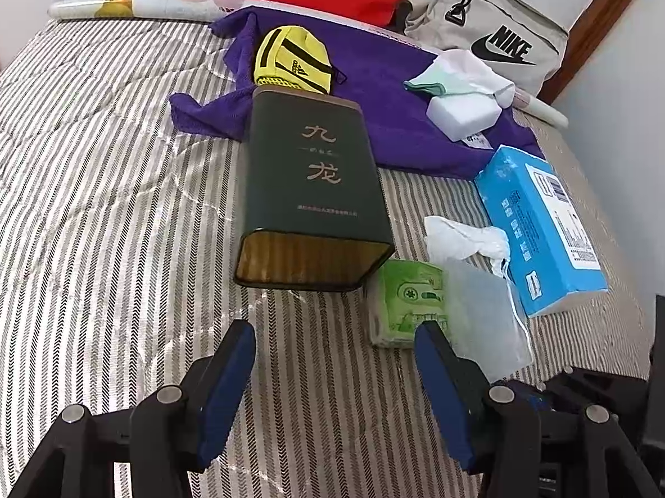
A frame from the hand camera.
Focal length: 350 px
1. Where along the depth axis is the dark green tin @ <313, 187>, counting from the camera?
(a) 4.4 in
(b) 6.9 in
b
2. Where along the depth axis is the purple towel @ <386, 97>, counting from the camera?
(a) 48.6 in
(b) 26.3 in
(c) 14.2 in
c
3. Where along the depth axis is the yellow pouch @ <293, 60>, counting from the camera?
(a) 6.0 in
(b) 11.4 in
b
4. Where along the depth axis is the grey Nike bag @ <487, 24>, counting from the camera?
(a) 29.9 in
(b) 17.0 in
b
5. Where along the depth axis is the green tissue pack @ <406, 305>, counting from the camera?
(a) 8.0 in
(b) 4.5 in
a
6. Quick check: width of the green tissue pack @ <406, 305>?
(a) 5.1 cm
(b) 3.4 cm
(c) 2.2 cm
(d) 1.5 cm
a
